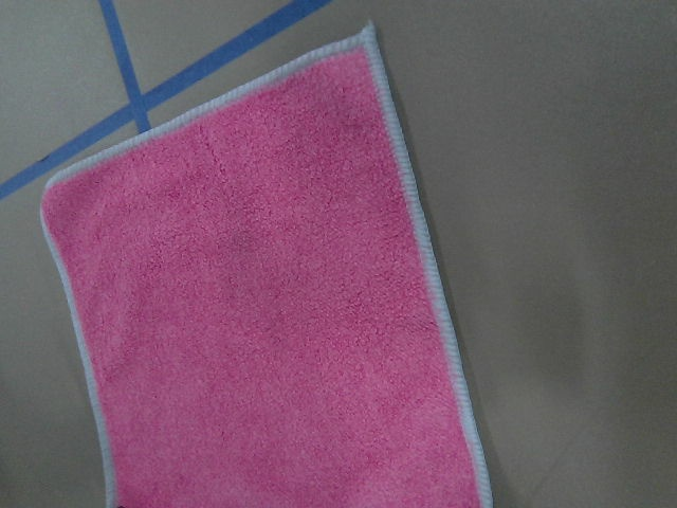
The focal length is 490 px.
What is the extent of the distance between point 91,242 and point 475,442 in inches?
10.13

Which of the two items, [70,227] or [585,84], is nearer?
[585,84]

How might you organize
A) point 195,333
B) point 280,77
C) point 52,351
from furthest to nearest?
point 52,351 → point 195,333 → point 280,77

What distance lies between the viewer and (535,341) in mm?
201

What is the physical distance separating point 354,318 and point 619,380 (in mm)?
112

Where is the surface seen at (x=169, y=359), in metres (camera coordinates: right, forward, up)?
(-0.101, 0.292, -0.064)

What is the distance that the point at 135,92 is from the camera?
0.927 feet

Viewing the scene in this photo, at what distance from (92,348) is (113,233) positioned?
0.273 feet

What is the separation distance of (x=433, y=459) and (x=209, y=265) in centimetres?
15.2

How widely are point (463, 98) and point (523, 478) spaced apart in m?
0.16

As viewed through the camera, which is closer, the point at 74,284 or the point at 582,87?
the point at 582,87

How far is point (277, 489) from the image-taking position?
10.44 inches

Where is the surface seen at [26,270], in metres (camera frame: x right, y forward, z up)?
(-0.223, 0.348, -0.013)

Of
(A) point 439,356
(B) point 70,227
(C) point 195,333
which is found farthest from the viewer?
(B) point 70,227

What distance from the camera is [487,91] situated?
0.651 feet

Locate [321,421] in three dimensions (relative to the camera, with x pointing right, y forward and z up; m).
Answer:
(-0.009, 0.249, -0.086)

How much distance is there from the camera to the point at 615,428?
192mm

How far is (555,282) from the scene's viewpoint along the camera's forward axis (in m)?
0.20

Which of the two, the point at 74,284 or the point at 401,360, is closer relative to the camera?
the point at 401,360

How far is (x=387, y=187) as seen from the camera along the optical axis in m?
0.22

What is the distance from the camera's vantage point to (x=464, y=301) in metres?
0.21

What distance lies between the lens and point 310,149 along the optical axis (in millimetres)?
236

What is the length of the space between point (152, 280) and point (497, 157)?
0.20 metres
